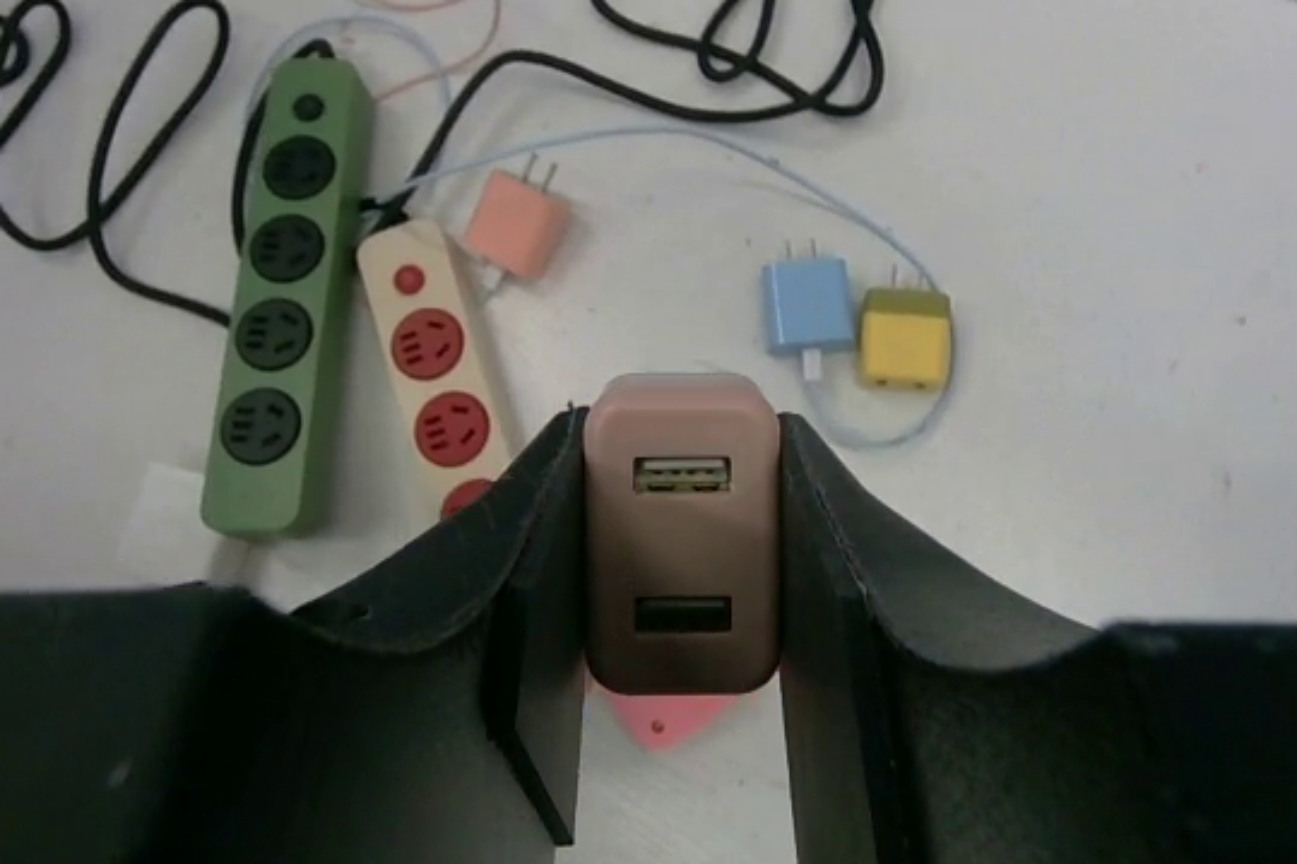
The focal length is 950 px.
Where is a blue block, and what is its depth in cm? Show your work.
Location: (809, 314)
Endpoints: (763, 309), (850, 302)
Size in pixels = √((850 - 763)² + (309 - 302)²) = 87 px
Actual size ≈ 4.2 cm
Depth = focal length × actual size / size in pixels = 950 × 4.2 / 87 = 45.9 cm
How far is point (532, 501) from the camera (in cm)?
10.5
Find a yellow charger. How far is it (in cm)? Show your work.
Location: (905, 321)
Endpoints: (902, 385), (909, 289)
Size in pixels = √((909 - 902)² + (385 - 289)²) = 96 px
Actual size ≈ 4.6 cm
Depth = focal length × actual size / size in pixels = 950 × 4.6 / 96 = 45.5 cm
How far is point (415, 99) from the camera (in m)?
0.536
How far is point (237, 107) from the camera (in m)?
0.545
